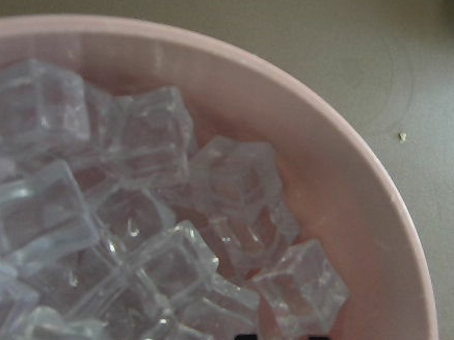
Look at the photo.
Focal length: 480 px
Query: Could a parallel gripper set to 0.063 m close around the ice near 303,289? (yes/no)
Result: yes
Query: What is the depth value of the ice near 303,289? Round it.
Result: ~17 cm
